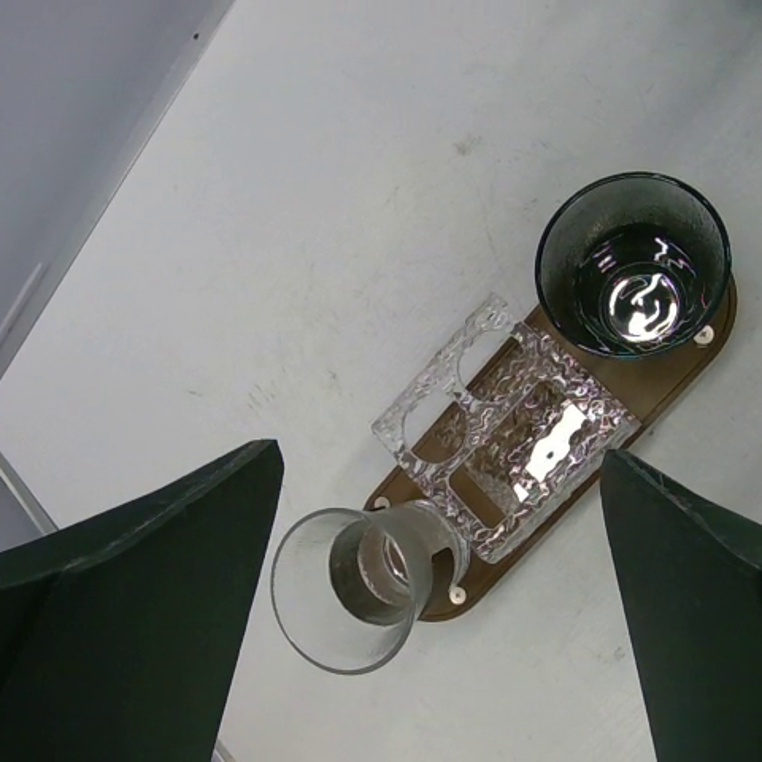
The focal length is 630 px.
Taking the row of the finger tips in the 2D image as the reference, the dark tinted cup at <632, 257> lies above it.
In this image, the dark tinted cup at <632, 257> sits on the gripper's right.
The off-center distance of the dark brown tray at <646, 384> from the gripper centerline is 11cm to the right.
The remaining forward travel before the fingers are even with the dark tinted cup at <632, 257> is 18cm.
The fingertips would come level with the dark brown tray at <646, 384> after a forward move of 16cm.
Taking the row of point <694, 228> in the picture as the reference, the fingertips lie below it.
